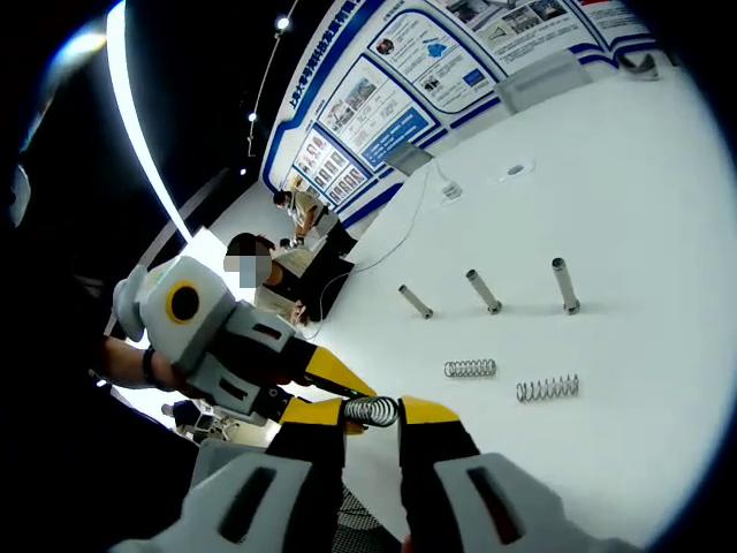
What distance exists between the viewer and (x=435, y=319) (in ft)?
1.01

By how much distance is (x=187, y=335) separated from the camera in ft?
0.40

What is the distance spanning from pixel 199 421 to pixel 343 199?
164.59 inches

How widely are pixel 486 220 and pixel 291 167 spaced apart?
396.3 cm

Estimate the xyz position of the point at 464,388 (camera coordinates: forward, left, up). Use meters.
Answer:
(0.203, -0.086, -0.098)

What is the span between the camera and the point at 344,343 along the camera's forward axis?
0.45 metres

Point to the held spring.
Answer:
[371,409]

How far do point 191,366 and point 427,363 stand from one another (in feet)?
0.77

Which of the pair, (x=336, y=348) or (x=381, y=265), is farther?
(x=381, y=265)

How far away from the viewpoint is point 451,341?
25.9 centimetres

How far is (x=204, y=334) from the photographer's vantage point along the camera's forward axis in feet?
0.45

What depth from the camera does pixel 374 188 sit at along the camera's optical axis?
9.996 feet

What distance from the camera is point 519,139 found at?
47.7cm

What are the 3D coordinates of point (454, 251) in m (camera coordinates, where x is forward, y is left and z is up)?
(0.382, -0.133, 0.055)

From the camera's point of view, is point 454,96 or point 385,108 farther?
point 385,108

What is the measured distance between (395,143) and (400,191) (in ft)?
5.43

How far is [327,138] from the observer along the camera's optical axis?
105.31 inches

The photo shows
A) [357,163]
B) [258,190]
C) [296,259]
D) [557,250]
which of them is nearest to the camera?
[557,250]
